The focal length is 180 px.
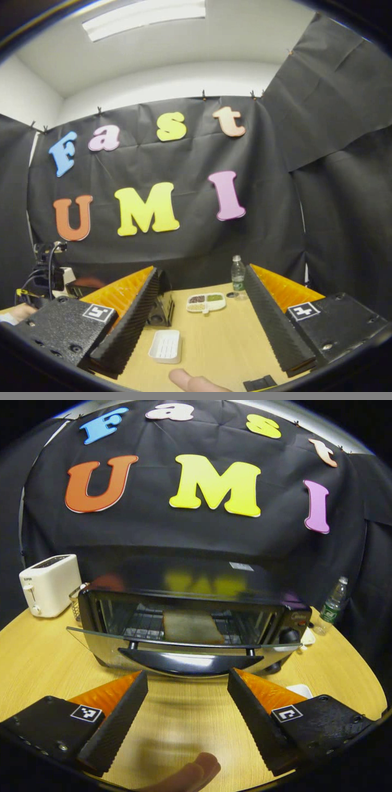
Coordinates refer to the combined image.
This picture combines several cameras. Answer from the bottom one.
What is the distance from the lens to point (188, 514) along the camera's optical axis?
1.728ft

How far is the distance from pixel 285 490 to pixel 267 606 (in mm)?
632

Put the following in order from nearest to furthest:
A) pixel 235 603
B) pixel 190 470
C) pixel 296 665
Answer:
pixel 235 603, pixel 296 665, pixel 190 470

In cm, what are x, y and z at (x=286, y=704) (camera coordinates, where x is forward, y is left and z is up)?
(7.7, -5.7, -7.6)

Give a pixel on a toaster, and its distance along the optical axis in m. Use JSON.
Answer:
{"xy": [49, 585], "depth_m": 0.332}

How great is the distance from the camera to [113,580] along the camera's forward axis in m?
0.216

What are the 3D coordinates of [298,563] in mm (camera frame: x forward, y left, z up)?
(613, -421, 152)

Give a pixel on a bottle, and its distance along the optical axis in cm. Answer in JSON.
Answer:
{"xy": [333, 606], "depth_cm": 37.0}

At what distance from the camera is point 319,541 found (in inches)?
22.43

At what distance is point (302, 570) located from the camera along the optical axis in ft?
2.058

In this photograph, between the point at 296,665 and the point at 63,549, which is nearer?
the point at 296,665

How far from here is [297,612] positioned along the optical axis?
0.195 metres

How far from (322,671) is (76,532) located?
2.975 ft

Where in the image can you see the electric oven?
[193, 632]

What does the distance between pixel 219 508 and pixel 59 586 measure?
57.8 cm

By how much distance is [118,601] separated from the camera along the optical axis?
0.627ft

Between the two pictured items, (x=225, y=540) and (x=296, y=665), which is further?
(x=225, y=540)

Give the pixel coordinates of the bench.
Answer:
(23, 661)

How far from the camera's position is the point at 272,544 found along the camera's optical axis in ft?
1.899

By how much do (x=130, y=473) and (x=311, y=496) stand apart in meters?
0.711

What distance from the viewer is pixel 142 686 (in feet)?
0.408
